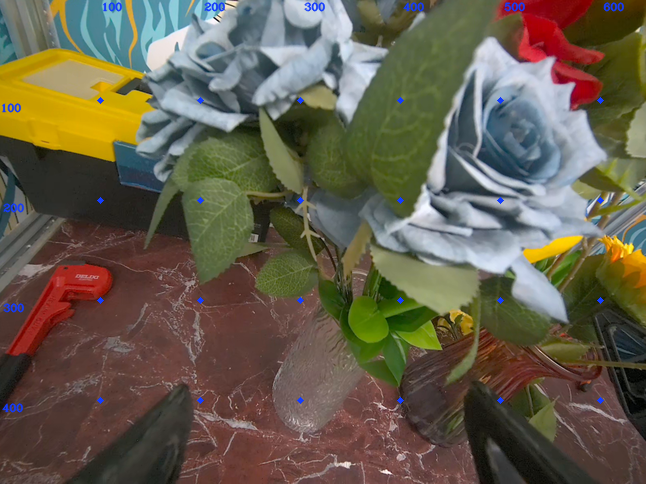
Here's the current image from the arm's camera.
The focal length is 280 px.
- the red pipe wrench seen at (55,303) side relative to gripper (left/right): left
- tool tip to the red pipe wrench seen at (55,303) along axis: 188mm
